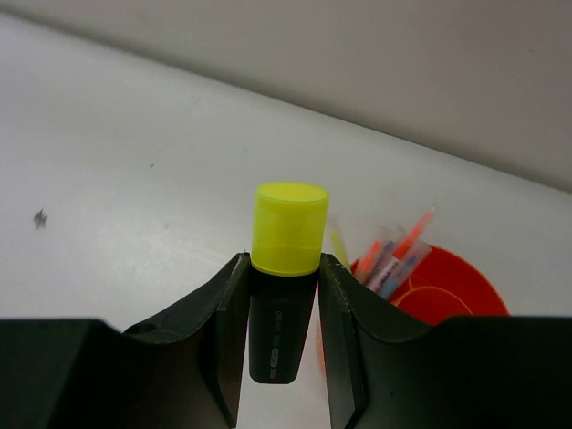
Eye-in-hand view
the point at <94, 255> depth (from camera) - 0.377m
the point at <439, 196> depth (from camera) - 0.428m
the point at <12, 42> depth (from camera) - 0.498m
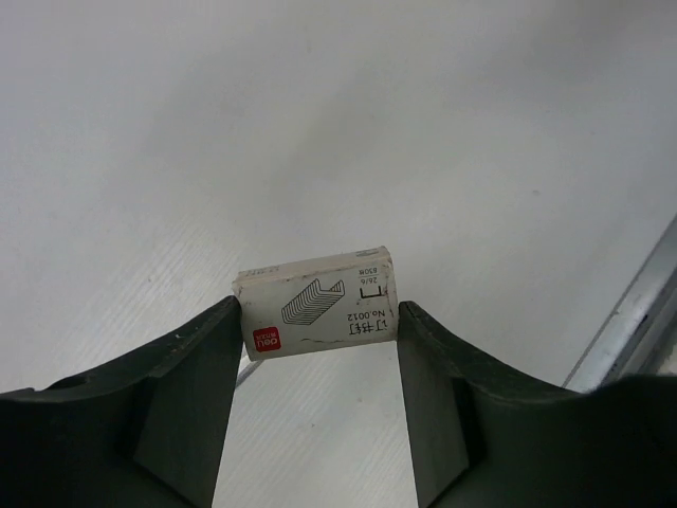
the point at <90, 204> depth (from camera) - 0.283m
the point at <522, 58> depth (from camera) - 0.308m
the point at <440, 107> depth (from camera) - 0.301m
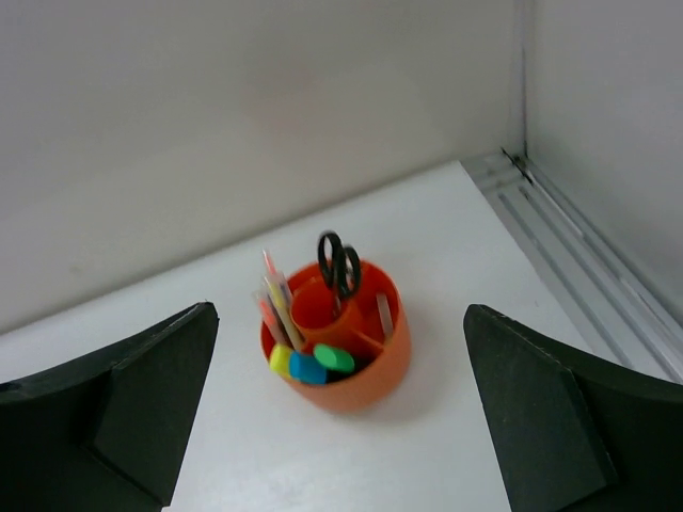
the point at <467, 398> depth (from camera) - 0.422m
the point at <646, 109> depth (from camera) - 0.389m
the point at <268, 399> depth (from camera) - 0.487m
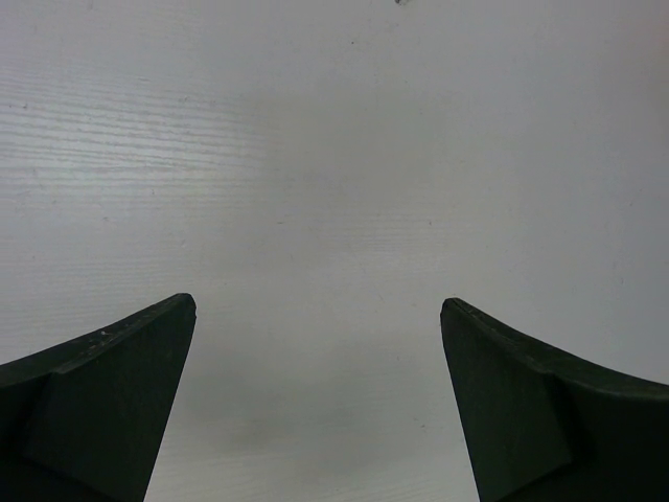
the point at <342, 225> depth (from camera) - 0.276m
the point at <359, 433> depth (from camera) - 0.278m
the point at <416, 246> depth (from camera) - 0.292m
